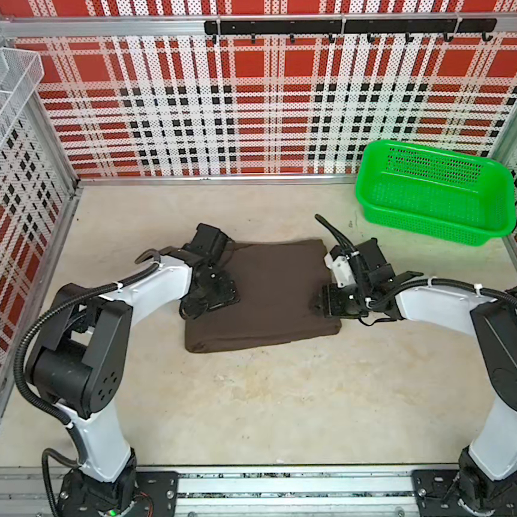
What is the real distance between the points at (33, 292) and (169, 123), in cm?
54.2
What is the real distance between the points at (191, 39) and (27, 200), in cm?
56.1
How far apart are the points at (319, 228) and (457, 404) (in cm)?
44.2
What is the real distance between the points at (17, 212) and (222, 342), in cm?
58.1
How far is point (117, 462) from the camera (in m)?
0.64
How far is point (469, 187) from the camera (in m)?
1.20
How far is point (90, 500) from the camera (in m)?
0.68
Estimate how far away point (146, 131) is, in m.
1.19
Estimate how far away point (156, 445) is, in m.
0.82
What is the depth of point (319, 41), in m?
0.98
